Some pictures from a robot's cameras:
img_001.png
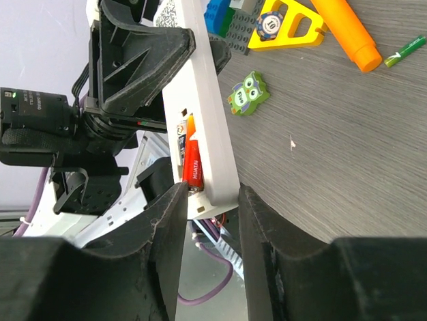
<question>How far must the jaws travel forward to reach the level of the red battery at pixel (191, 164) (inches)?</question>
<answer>0.6 in</answer>
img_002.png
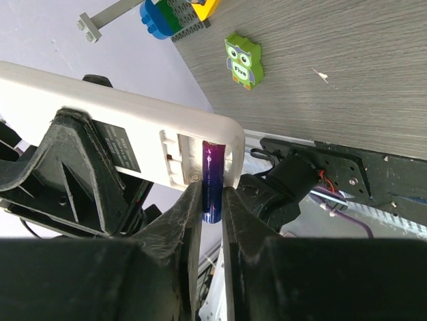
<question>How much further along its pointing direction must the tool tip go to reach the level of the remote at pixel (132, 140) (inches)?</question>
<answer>0.4 in</answer>
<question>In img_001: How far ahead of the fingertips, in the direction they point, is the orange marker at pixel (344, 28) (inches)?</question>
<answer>10.4 in</answer>
